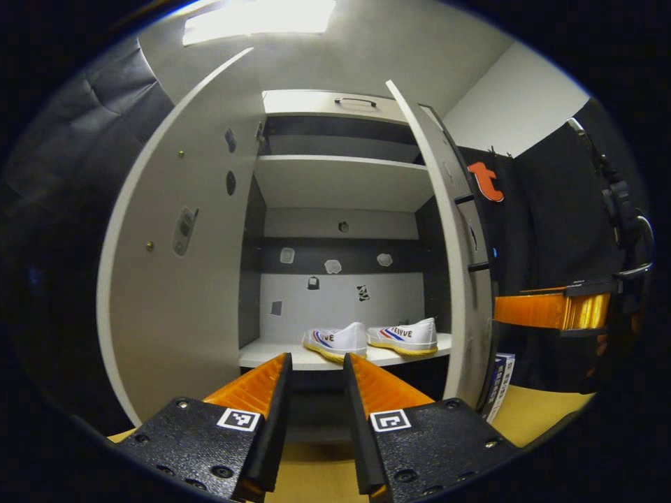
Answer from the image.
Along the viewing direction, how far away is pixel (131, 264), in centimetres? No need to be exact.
10 cm
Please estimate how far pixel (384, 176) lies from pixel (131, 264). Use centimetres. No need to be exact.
52 cm
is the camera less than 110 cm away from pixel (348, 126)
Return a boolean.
true
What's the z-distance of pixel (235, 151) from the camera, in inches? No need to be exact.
11 in
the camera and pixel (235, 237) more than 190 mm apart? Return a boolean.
true
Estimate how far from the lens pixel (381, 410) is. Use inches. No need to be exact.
3 in
